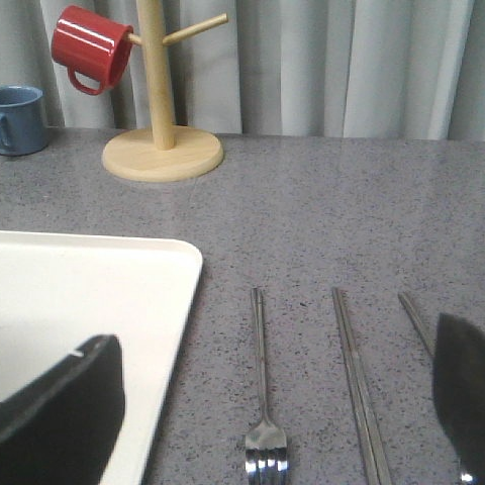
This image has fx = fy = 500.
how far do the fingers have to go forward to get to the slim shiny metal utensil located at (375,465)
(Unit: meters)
0.126m or so.
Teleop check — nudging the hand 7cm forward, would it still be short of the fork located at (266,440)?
yes
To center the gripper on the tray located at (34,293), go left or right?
Confirmed: left.
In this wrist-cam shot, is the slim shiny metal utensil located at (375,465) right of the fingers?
yes
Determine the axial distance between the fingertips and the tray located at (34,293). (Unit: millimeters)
About 259mm.
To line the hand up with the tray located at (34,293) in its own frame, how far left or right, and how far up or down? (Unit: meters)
The gripper should go 0.195m to the left and 0.117m down.
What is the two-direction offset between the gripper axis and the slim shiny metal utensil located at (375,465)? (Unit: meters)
Move 0.055m to the right and 0.157m down.
